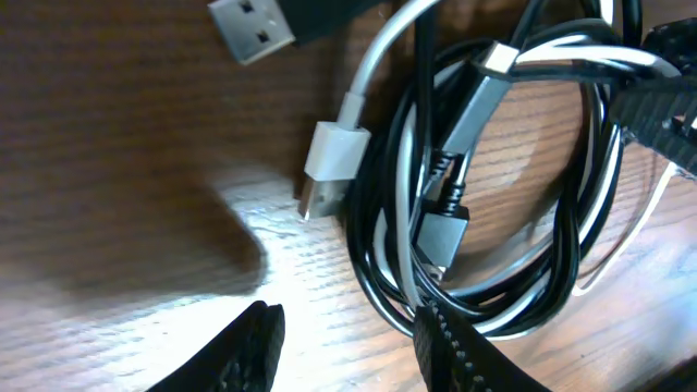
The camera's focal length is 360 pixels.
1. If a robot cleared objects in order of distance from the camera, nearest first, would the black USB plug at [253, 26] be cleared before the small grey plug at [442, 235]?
yes
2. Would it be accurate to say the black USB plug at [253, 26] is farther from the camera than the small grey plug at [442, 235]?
no
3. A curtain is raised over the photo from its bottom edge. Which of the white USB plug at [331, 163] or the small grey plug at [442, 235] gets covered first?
the small grey plug
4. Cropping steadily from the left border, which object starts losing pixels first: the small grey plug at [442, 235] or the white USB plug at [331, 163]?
the white USB plug
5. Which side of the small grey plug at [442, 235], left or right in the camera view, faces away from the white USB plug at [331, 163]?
right
